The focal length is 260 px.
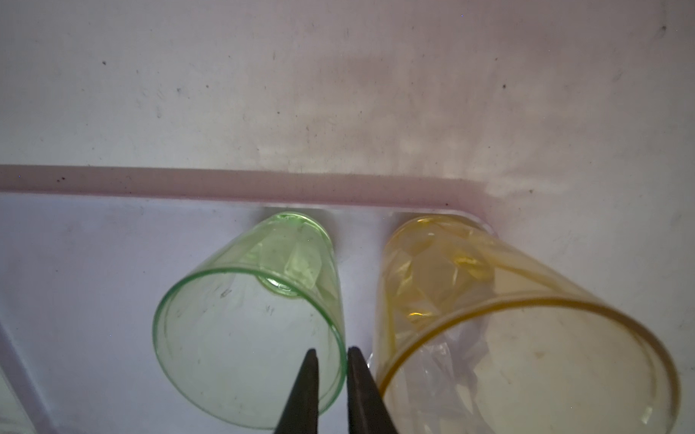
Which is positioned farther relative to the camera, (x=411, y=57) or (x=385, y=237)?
(x=385, y=237)

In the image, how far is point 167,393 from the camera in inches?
8.43

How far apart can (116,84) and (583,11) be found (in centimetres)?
23.7

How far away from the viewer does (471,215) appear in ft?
0.51

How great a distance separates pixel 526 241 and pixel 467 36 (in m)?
0.11

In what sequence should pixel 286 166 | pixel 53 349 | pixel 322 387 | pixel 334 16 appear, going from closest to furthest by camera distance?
1. pixel 322 387
2. pixel 334 16
3. pixel 286 166
4. pixel 53 349

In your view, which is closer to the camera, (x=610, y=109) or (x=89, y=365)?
(x=610, y=109)

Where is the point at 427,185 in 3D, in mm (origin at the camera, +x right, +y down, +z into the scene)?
(46, -17, 152)

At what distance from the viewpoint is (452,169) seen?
149mm

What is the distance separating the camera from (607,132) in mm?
142

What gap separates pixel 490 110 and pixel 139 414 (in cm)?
36.2

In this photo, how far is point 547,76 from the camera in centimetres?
13.4

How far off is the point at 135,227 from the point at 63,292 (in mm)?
92

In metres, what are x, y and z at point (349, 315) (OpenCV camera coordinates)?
(0.001, 0.065, 0.182)

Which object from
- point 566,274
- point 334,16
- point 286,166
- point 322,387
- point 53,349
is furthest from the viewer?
point 53,349

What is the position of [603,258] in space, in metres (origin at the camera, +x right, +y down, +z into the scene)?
(0.153, 0.023, 0.166)

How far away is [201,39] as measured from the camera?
0.13m

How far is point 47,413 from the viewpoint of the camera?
8.96 inches

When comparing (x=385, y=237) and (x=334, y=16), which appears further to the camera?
(x=385, y=237)

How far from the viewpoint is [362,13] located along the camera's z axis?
0.12m

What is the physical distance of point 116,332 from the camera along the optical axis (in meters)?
0.19

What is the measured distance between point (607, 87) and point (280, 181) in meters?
0.17

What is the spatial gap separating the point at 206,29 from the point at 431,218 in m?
0.15
